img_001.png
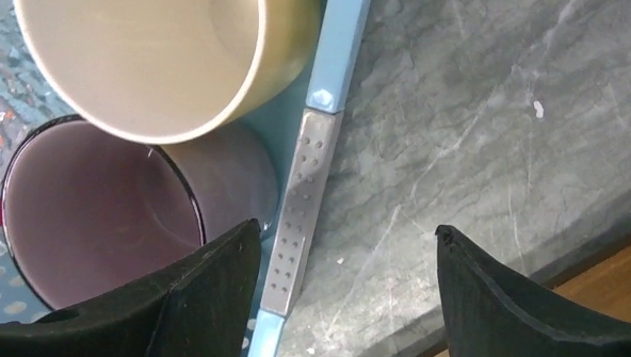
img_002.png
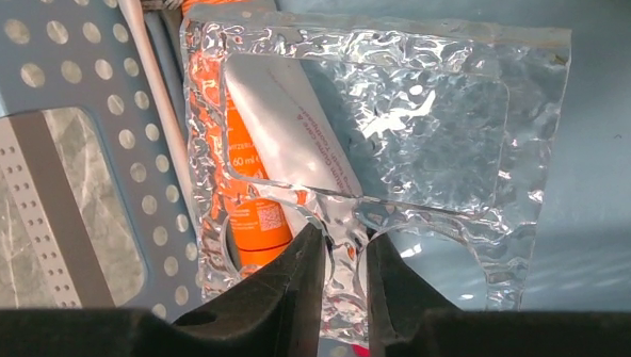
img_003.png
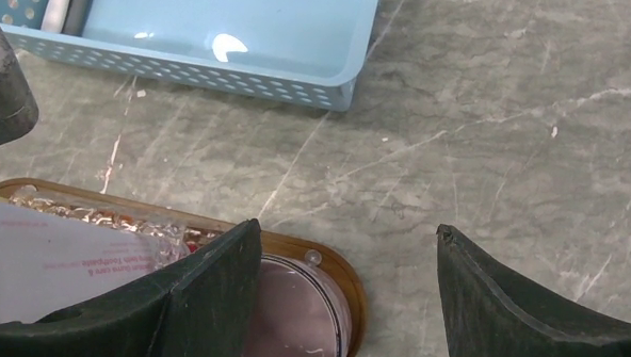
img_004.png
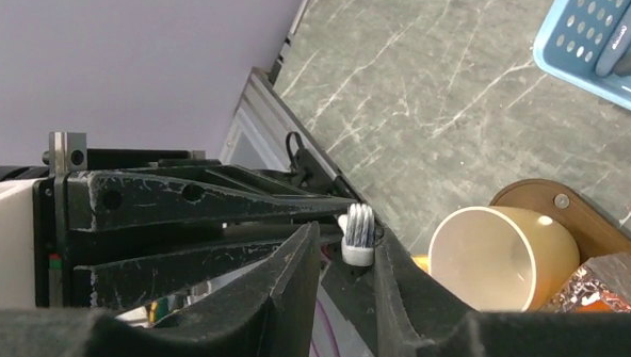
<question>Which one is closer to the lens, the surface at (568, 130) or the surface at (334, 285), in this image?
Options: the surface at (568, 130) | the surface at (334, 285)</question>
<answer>the surface at (568, 130)</answer>
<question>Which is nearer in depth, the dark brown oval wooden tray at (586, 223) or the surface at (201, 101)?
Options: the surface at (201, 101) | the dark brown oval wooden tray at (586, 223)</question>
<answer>the dark brown oval wooden tray at (586, 223)</answer>
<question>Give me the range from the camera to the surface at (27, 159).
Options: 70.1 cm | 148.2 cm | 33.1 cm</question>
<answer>70.1 cm</answer>
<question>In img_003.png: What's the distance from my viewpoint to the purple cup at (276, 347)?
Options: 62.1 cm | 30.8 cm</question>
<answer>30.8 cm</answer>
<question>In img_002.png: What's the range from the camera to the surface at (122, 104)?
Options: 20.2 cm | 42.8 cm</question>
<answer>20.2 cm</answer>
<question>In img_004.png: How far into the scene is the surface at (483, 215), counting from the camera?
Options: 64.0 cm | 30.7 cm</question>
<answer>30.7 cm</answer>
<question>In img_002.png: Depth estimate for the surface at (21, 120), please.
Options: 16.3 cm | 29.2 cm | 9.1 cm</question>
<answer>16.3 cm</answer>
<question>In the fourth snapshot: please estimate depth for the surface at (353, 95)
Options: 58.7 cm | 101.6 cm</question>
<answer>58.7 cm</answer>
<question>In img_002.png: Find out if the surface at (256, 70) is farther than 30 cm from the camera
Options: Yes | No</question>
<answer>No</answer>
